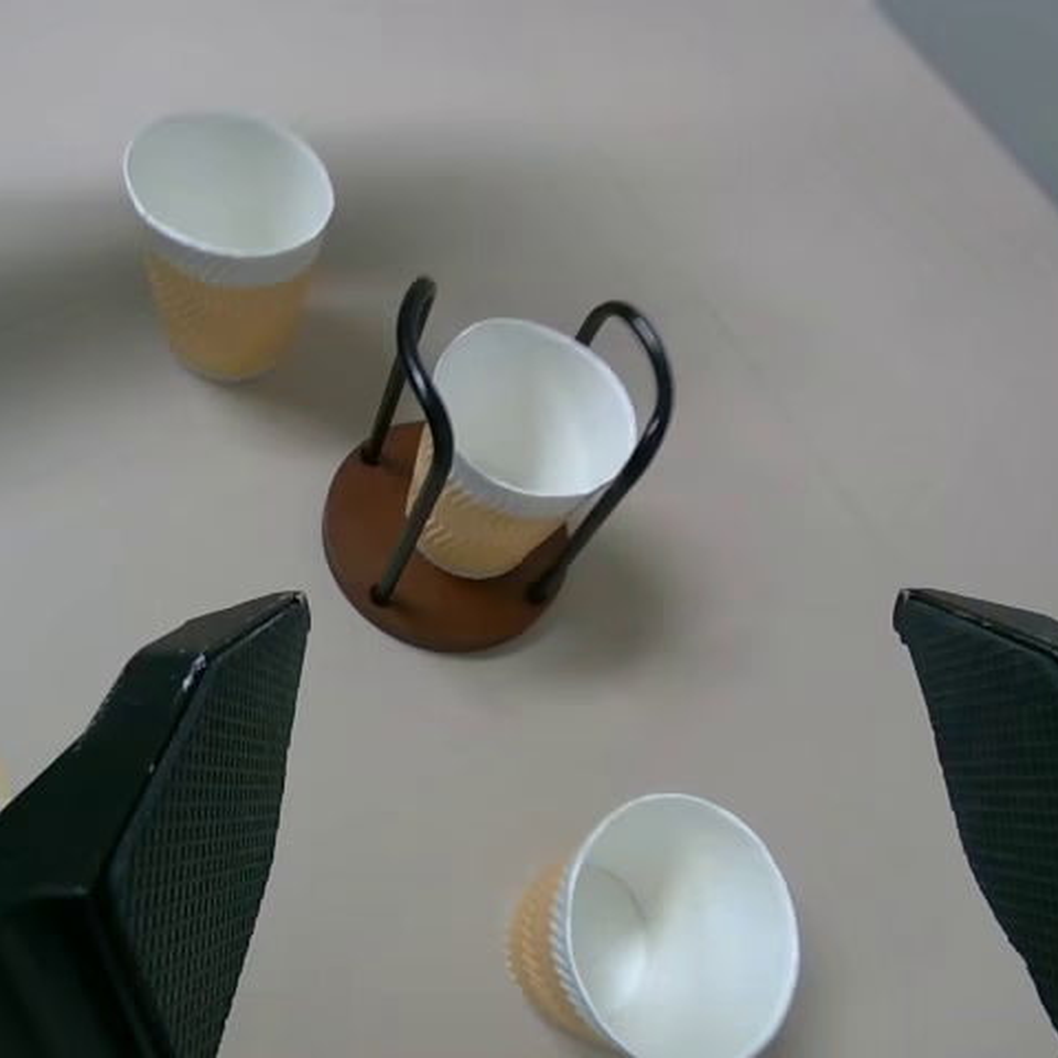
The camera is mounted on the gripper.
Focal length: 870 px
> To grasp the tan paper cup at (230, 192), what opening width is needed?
6.7 cm
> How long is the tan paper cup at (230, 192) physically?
9.8 cm
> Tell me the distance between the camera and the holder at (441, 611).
34.7 cm
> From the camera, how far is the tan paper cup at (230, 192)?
34.1 cm
